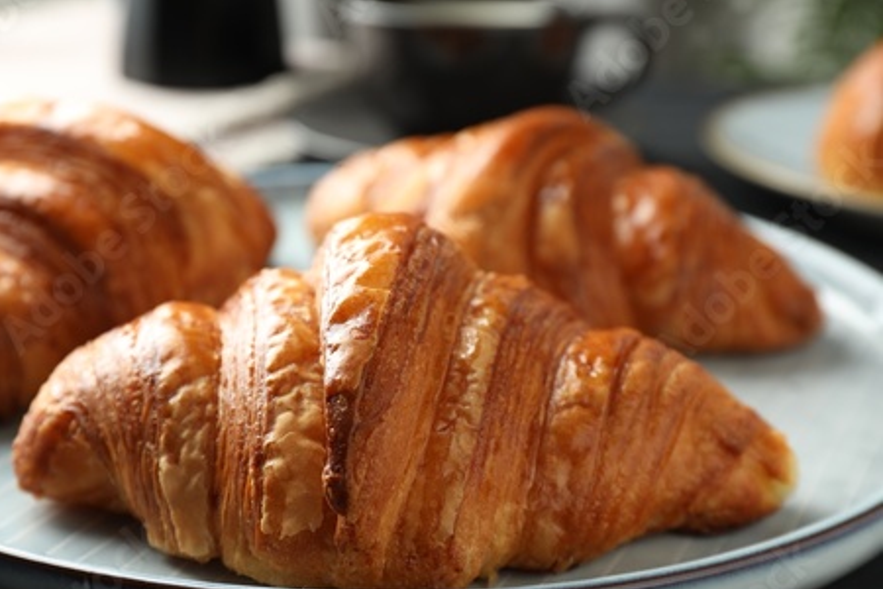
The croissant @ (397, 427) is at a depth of 40 centimeters.
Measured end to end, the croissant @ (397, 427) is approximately 14 centimeters.
